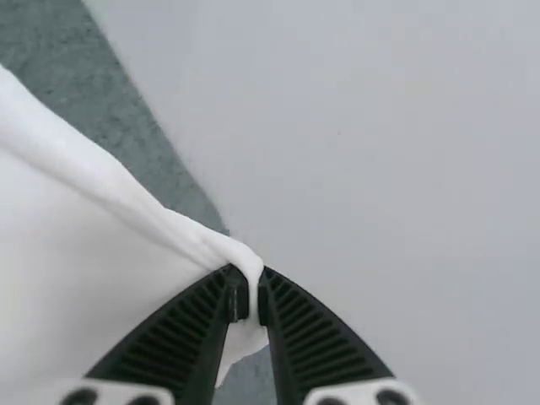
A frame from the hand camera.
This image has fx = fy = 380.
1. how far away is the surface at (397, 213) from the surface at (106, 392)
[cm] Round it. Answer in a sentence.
Measured point to point, the surface at (106, 392) and the surface at (397, 213) are 25 cm apart.
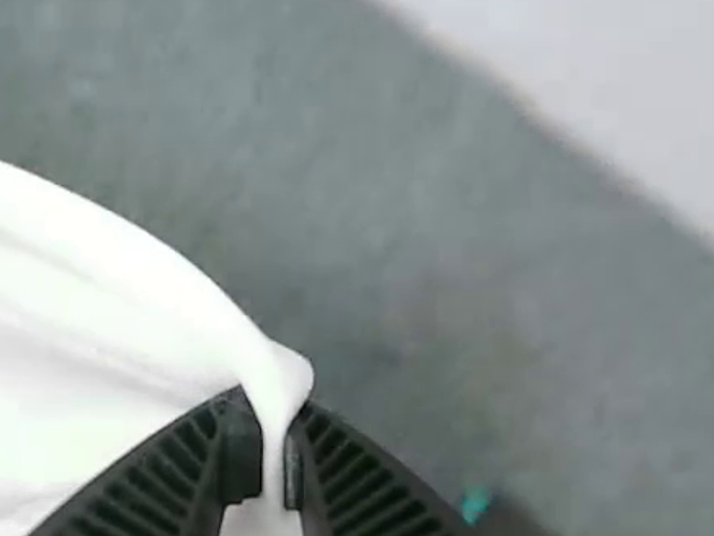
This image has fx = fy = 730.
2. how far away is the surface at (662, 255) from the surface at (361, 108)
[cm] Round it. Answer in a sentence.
Measured point to point, the surface at (361, 108) and the surface at (662, 255) are 22 cm apart.
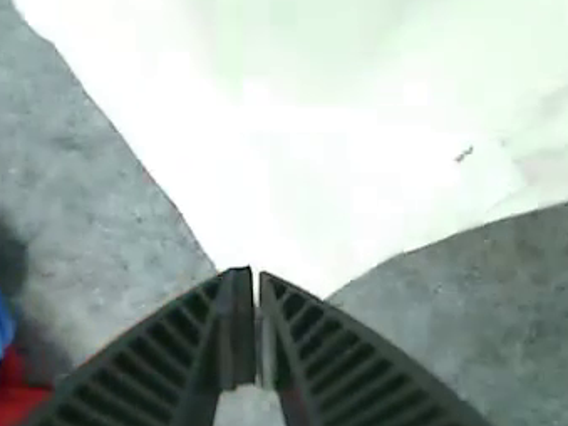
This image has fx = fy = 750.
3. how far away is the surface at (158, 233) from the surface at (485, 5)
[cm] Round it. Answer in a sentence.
Measured point to point, the surface at (485, 5) and the surface at (158, 233) are 10 cm apart.
